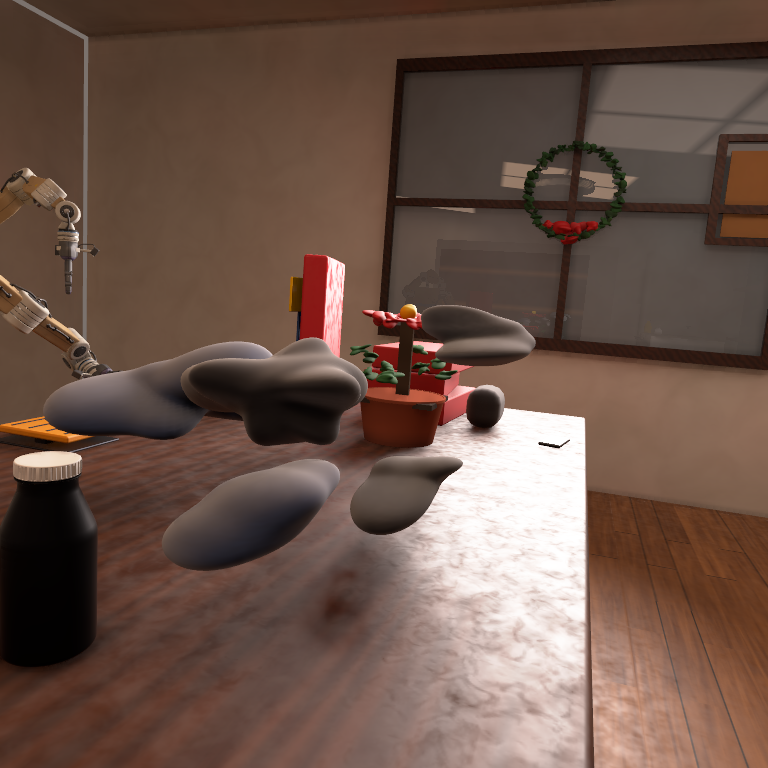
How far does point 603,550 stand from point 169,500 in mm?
2528

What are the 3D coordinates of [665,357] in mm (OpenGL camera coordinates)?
(1775, 167, -3878)

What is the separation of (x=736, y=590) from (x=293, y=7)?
4.374m

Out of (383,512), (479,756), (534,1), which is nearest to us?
(479,756)

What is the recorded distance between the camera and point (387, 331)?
441.9 cm

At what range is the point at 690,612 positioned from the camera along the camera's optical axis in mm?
2522

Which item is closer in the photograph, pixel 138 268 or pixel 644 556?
pixel 644 556

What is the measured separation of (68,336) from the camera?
177.7 centimetres

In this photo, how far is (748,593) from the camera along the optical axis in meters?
2.741

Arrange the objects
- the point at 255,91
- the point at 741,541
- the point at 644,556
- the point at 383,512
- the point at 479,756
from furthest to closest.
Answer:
1. the point at 255,91
2. the point at 741,541
3. the point at 644,556
4. the point at 383,512
5. the point at 479,756

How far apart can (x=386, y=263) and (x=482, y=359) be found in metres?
3.289

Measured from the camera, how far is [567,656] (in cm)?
76.0

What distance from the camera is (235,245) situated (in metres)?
4.772

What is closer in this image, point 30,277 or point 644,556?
point 644,556

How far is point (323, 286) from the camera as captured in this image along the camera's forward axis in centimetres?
222.3

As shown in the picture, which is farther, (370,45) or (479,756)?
(370,45)

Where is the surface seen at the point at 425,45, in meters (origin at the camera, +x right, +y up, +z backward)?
(0.281, 2.294, -4.169)

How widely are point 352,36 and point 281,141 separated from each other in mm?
872

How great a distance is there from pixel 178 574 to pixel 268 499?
337 millimetres

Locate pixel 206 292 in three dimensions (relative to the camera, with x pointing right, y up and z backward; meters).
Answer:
(-1.413, 0.728, -4.896)

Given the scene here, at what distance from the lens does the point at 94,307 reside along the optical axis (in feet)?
17.211

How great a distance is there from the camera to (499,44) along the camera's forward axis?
13.201ft

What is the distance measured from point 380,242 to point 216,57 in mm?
1924
